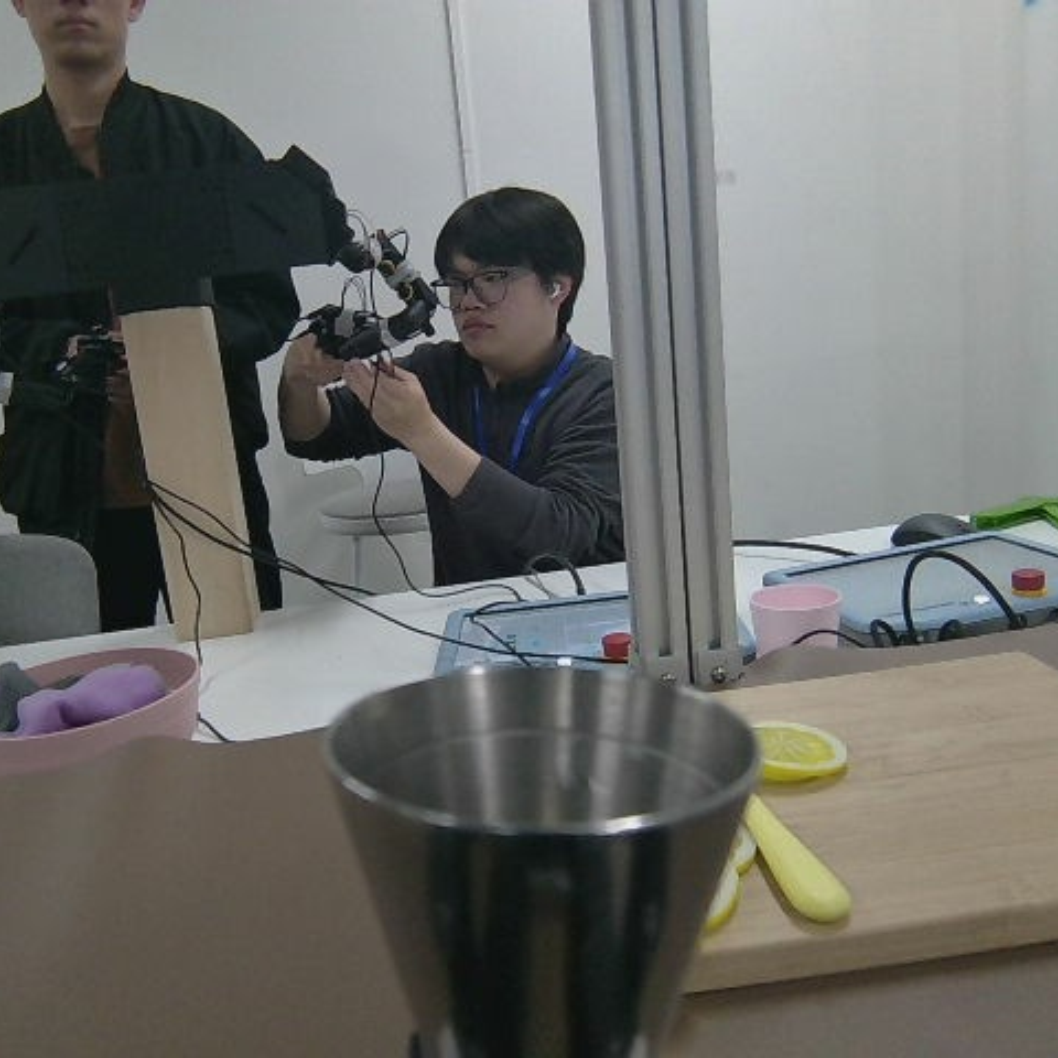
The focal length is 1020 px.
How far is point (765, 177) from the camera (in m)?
2.497
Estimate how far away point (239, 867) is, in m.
0.506
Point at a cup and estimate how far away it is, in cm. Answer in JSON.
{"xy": [787, 611], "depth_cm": 85.4}
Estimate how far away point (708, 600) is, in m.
0.640
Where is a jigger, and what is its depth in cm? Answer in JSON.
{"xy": [587, 787], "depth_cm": 13.3}
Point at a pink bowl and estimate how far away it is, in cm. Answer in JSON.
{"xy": [170, 717], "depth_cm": 78.7}
